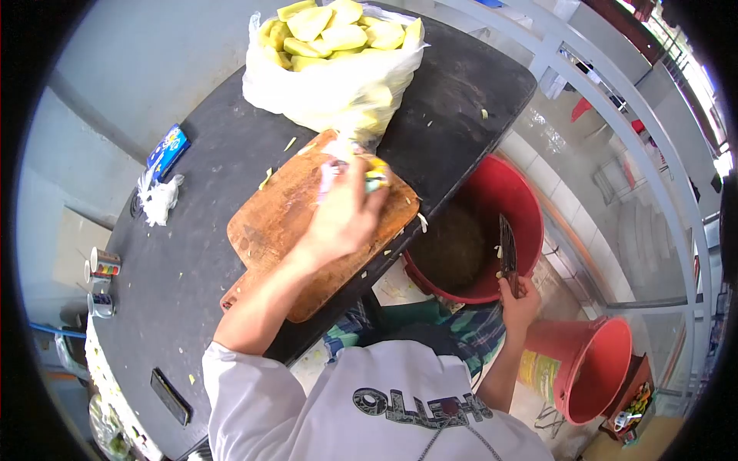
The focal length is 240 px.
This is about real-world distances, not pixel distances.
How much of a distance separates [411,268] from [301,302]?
0.318 m

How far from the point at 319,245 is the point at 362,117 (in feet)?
0.814

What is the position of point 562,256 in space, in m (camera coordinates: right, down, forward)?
(0.989, 0.152, 0.983)

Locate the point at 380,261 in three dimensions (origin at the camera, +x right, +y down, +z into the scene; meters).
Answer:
(0.003, 0.054, 0.381)

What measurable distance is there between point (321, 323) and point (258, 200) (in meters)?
0.244

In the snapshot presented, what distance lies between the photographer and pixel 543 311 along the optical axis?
3.448 feet

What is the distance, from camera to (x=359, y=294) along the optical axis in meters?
0.376

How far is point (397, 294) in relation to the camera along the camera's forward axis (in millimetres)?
1054

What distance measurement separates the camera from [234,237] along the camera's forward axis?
0.368 metres

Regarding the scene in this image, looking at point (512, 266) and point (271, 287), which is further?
point (512, 266)

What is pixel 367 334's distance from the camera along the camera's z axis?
552mm

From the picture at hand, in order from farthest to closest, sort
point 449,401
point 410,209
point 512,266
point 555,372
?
point 555,372, point 512,266, point 410,209, point 449,401

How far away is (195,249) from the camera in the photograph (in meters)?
0.388

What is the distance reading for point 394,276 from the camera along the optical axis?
1.079 metres

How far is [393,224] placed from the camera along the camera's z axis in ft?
1.199

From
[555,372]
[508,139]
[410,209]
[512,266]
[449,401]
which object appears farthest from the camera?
[508,139]

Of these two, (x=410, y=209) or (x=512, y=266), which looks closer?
(x=410, y=209)

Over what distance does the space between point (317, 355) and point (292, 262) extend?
96.2cm

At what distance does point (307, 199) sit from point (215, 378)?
308mm

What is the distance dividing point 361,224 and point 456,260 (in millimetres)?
792

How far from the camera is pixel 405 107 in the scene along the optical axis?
45.6cm

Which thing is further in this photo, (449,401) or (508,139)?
(508,139)

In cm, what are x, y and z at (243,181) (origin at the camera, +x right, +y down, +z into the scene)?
(-28.7, -10.0, 43.3)
